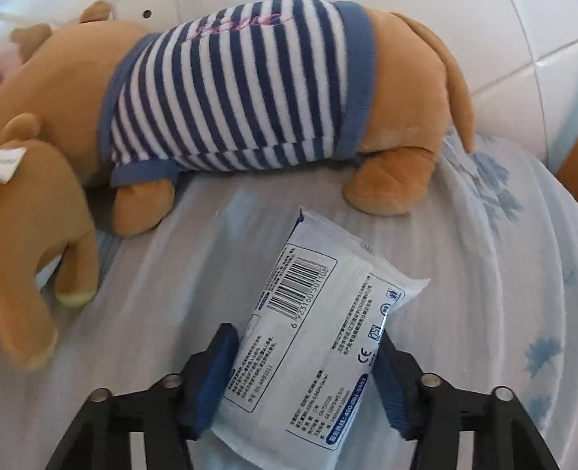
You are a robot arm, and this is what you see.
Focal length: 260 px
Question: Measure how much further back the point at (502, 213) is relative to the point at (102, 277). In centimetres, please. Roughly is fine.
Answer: 3

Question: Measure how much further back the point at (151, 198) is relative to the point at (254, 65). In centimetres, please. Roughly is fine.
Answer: 4

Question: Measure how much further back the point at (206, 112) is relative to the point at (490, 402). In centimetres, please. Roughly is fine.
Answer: 7

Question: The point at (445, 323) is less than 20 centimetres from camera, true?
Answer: yes

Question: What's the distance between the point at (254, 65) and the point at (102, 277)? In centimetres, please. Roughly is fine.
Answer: 15

